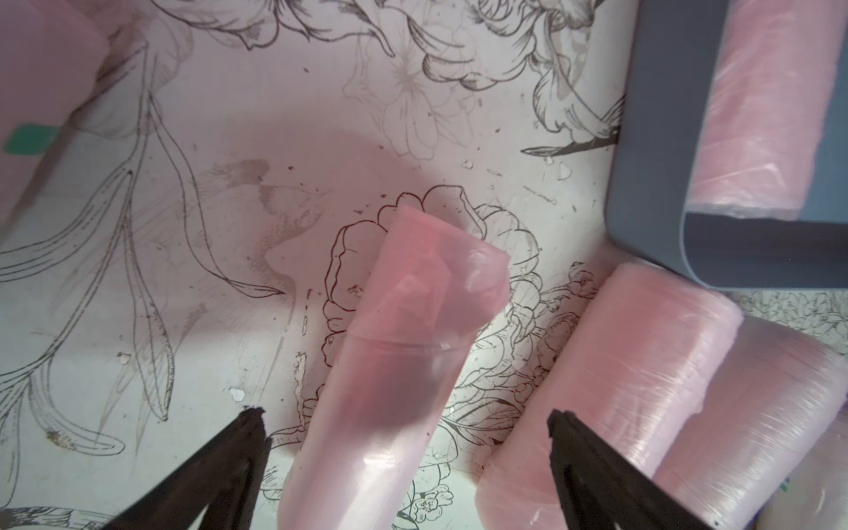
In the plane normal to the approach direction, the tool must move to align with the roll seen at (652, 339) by 9.6 centimetres to the right and 0.8 centimetres up.
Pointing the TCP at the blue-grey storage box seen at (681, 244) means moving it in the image up.
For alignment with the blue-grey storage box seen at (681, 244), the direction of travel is right.
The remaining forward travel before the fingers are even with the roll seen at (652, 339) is 3.0 centimetres.
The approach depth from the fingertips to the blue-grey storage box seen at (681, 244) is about 3.8 centimetres.
